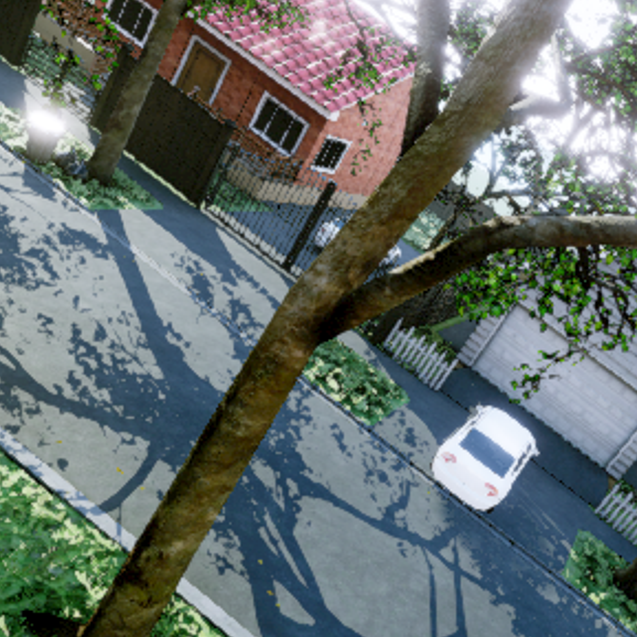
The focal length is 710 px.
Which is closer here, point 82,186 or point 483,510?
point 483,510

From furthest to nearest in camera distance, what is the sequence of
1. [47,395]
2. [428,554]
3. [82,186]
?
[82,186] > [428,554] > [47,395]

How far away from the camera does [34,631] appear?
25.9 ft

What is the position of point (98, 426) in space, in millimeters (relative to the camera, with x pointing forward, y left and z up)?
(11546, 3218, -1727)

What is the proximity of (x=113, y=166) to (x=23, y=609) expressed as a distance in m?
13.9

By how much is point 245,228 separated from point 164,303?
19.4 ft

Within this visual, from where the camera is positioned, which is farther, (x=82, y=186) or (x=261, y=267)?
(x=261, y=267)

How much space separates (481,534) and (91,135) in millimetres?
16079

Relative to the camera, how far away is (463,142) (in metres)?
5.16

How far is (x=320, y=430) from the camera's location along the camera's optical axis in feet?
48.0

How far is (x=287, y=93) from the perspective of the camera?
26541 millimetres

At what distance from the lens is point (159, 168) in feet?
73.7

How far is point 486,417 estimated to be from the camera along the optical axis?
51.1 ft

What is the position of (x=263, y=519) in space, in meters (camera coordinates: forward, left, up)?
(11.33, 0.82, -3.23)

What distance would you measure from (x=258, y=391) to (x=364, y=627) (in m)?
5.78

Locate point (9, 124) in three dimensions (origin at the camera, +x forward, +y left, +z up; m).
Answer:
(20.08, 7.24, 4.55)

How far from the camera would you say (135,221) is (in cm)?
1913

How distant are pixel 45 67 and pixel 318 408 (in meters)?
16.4

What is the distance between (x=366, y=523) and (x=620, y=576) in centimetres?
680

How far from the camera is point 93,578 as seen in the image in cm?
891

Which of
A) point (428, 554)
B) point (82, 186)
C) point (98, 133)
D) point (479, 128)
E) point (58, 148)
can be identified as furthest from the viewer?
point (98, 133)

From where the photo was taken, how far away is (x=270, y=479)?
1233cm

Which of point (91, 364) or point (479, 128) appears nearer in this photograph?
point (479, 128)
